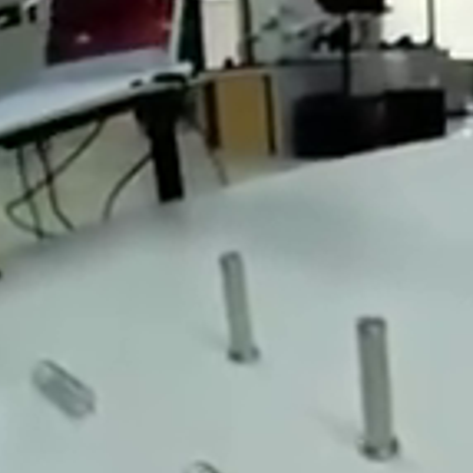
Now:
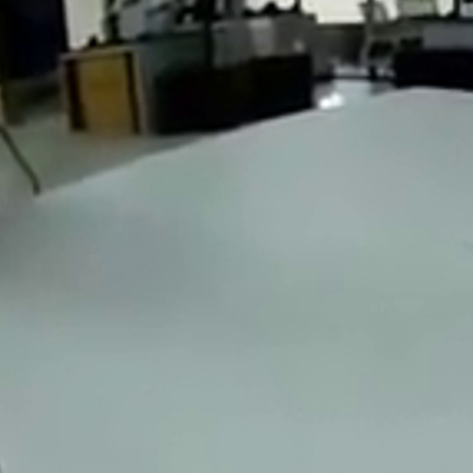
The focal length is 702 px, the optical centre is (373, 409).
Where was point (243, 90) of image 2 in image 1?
[377, 120]
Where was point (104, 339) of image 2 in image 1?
[325, 281]
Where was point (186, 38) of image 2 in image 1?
[324, 65]
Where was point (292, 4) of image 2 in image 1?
[426, 39]
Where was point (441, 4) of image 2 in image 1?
out of view
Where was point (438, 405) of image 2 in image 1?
out of view
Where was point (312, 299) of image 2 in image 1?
out of view
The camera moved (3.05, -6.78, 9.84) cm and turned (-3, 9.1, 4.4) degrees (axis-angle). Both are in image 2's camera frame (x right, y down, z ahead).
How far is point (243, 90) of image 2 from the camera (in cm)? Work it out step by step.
Same point in image 1: (377, 120)
Lens distortion: too large to triangulate
Depth by eye ~ 493.3 cm
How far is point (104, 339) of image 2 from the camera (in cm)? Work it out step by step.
Same point in image 1: (325, 281)
Lens distortion: too large to triangulate
Depth by eye ~ 35.8 cm
